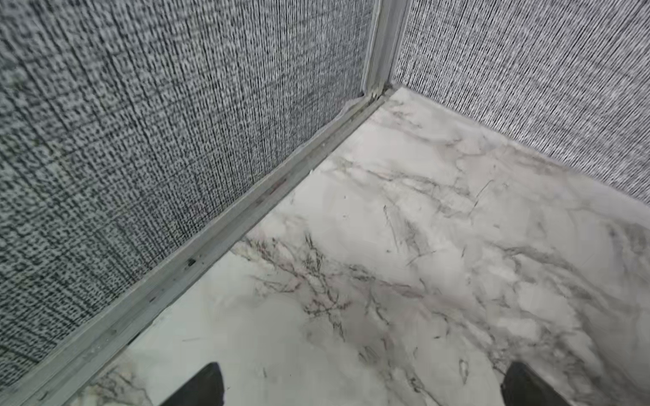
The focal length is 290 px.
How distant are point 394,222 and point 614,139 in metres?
0.379

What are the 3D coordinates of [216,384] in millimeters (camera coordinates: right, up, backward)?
(-34, -54, -93)

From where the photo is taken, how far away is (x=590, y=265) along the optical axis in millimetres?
265

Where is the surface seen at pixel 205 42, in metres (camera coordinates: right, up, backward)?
(-0.088, 0.113, -0.232)

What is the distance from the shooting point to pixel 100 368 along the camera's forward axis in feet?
0.614

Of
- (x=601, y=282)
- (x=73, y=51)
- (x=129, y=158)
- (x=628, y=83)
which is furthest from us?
(x=628, y=83)

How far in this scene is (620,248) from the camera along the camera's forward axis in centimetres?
28.3

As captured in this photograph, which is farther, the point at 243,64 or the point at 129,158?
the point at 243,64

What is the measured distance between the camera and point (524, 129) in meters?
0.419

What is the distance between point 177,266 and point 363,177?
199 mm

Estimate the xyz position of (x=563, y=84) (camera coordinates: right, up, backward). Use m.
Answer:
(0.339, 0.158, -0.370)

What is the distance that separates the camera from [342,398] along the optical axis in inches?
7.13

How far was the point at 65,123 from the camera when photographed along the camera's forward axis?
0.182 metres

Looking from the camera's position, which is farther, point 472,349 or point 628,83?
point 628,83

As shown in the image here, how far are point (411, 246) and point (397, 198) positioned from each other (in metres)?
0.056

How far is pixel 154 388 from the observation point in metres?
0.180

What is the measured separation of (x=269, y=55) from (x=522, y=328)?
329 millimetres

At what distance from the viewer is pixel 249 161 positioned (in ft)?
1.089

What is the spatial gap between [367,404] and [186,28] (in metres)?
0.270

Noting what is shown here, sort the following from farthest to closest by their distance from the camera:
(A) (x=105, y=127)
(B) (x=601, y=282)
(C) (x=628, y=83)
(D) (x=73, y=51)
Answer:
(C) (x=628, y=83) > (B) (x=601, y=282) > (A) (x=105, y=127) > (D) (x=73, y=51)

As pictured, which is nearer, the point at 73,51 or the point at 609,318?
the point at 73,51

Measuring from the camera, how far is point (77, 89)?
181 mm

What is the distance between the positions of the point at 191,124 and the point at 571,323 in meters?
0.366
